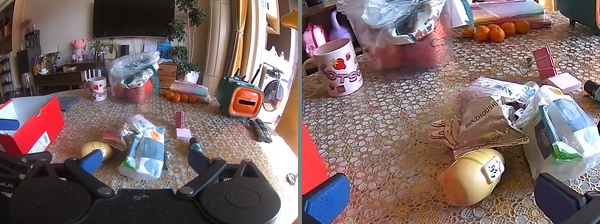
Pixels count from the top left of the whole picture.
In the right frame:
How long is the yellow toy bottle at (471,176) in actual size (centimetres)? 6.9 centimetres
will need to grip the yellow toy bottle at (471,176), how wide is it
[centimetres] 4.8 centimetres
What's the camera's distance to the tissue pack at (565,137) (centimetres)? 27.8 centimetres
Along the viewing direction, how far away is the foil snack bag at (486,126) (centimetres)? 32.1 centimetres
